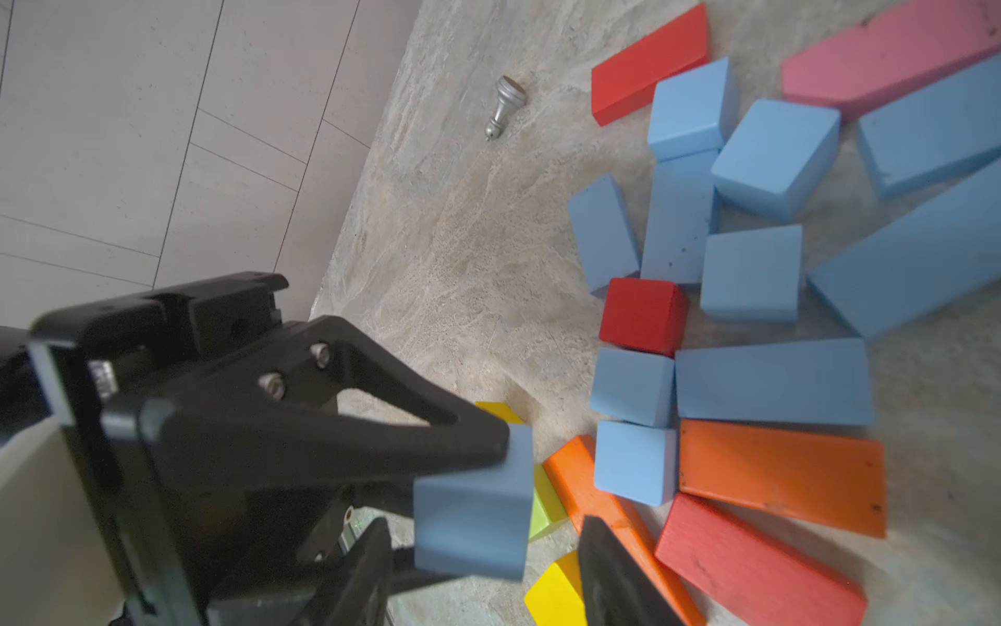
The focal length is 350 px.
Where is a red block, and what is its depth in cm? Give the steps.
Location: (643, 317)
Edges: (638, 350), (652, 280)
Span in the image = sqrt((652 - 638)^2 + (350 - 280)^2) = 71 px
True span ≈ 3.2 cm
Distance = focal length * true span / span in the image = 350 * 3.2 / 71 = 15.8 cm
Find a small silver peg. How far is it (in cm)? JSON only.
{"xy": [507, 106], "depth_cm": 28.3}
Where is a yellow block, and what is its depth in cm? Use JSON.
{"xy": [555, 592], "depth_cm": 17.3}
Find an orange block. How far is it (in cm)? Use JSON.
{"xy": [780, 477], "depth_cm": 13.4}
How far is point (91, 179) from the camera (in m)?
0.393
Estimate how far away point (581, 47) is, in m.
0.255
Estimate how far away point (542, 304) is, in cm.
24.3
